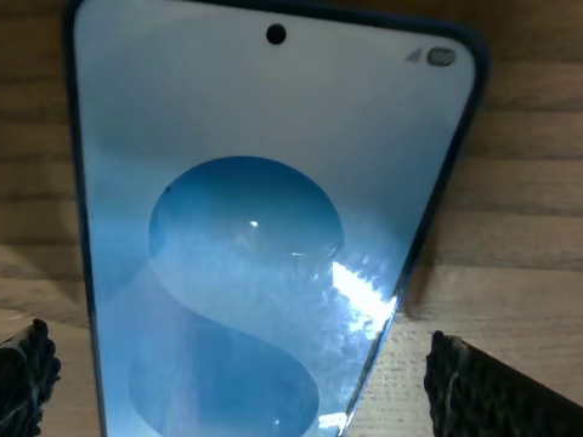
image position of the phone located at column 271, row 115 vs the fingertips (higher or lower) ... higher
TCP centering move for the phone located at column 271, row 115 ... right by 0.6 centimeters, then up by 5.7 centimeters
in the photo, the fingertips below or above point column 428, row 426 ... above
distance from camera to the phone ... 7.5 centimeters
